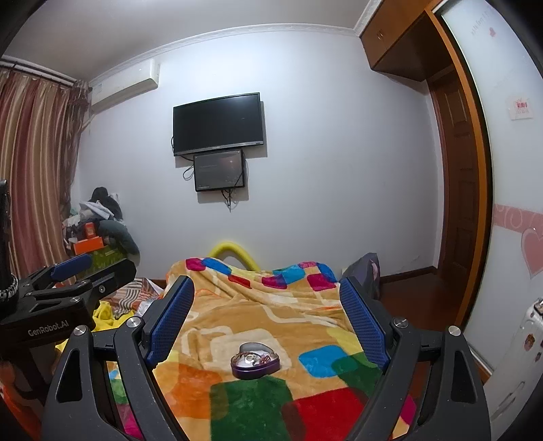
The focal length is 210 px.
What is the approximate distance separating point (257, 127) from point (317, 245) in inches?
41.46

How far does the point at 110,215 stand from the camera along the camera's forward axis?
5.000ft

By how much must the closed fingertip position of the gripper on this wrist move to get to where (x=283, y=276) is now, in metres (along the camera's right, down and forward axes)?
(0.089, 0.211, 0.846)

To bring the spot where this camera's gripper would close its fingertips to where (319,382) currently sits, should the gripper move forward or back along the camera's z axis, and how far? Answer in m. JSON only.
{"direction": "forward", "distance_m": 0.181}

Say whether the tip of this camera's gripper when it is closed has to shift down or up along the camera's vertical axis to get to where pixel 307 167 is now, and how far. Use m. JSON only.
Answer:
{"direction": "up", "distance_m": 0.479}

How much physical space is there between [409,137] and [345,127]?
2.232 feet

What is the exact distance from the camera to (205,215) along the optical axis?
1.669 meters

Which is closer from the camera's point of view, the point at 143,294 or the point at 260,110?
the point at 143,294

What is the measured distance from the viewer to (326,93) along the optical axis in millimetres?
1455

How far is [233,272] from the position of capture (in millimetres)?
1004

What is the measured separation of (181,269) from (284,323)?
22.60 inches

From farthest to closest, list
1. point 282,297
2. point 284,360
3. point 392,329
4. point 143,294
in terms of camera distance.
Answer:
point 143,294 → point 282,297 → point 284,360 → point 392,329

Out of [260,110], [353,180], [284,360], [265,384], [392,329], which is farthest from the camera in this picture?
[353,180]

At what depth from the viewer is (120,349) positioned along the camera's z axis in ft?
0.218

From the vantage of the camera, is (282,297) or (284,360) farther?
(282,297)

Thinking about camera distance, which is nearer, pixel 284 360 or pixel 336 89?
pixel 284 360

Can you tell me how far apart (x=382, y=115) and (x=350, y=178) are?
70.5 cm

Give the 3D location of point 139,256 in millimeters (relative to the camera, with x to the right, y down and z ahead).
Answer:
(-1201, 314, 1756)

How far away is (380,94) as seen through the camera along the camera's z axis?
4.668 ft

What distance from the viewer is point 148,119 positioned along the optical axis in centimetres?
153.3

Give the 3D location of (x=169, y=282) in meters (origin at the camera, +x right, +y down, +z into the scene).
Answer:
(-0.444, 0.274, 0.889)

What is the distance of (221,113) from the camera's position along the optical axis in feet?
4.754

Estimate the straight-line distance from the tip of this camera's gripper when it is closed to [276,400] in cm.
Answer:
32.0

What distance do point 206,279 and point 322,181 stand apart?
116.9cm

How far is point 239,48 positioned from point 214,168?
118.2 centimetres

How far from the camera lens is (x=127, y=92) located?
1420 millimetres

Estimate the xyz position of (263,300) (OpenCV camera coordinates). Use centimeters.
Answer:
(-0.4, 29.7, 78.9)
